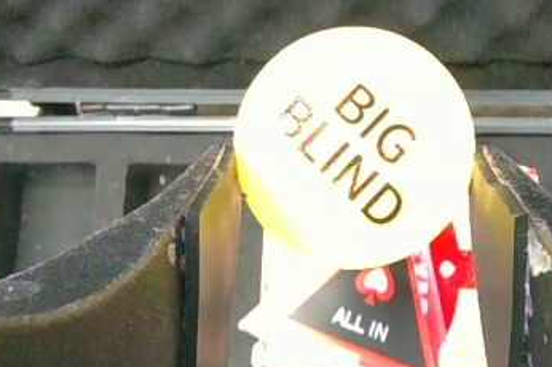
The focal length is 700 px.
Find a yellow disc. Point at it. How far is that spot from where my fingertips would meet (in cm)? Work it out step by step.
Where the fingertips would meet: pixel (356, 158), depth ~ 15.0 cm
Yellow disc: pixel (353, 128), depth ~ 14.4 cm
Ahead = object depth - fingertip depth = 14.4 - 15.0 = -0.6 cm
Right of the fingertips ~ -0.1 cm
Down from the fingertips ~ -0.7 cm
Distance = sqrt(ahead**2 + right**2 + down**2) = sqrt((-0.6)**2 + (-0.1)**2 + (-0.7)**2) = 0.9 cm
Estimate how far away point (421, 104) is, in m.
0.145
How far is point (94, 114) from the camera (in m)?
0.251
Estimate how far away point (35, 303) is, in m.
0.066
